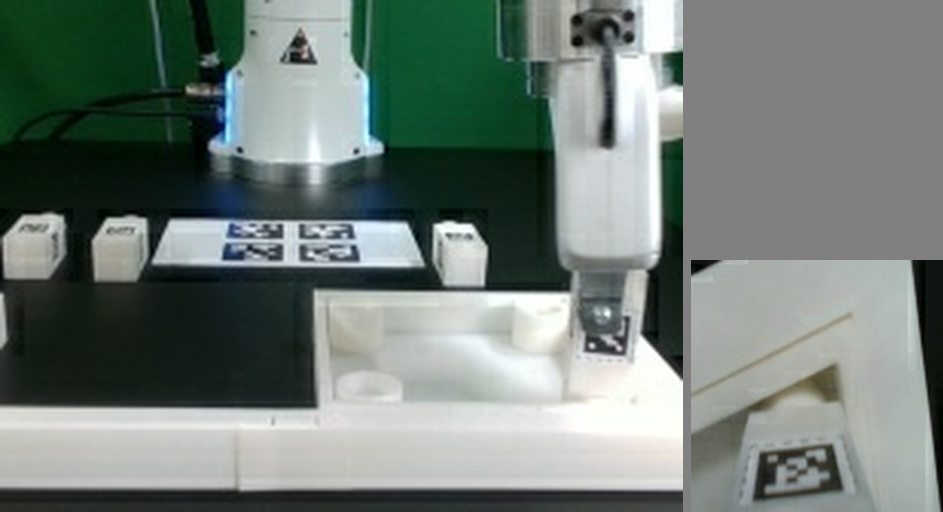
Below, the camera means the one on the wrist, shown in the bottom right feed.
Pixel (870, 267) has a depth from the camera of 11.9 centimetres.
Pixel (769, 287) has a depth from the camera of 11.6 centimetres.
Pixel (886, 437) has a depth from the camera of 12.5 centimetres.
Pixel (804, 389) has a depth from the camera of 12.4 centimetres.
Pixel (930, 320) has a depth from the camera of 15.2 centimetres.
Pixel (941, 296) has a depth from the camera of 15.2 centimetres.
